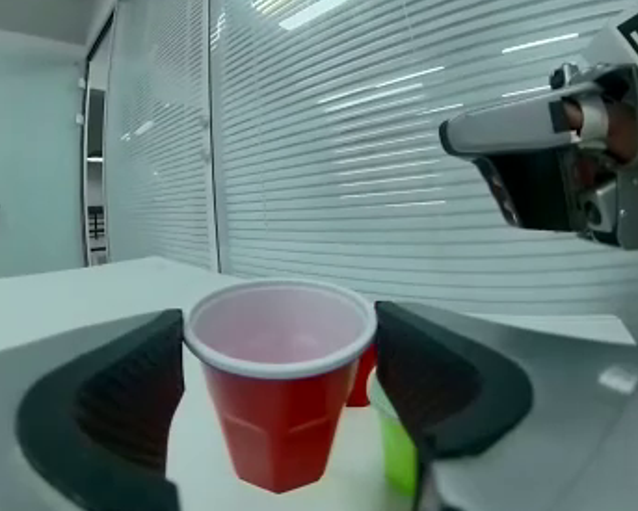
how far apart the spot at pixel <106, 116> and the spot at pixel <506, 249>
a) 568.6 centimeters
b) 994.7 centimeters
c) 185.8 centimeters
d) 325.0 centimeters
c) 185.8 centimeters
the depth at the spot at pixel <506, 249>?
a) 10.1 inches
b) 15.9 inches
b) 15.9 inches
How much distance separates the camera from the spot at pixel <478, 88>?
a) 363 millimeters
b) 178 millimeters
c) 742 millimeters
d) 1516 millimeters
a) 363 millimeters
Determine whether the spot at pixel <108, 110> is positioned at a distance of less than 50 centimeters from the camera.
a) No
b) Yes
a) No
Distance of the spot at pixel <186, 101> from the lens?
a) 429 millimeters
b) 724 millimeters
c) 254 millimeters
b) 724 millimeters
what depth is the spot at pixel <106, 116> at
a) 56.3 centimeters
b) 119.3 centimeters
b) 119.3 centimeters
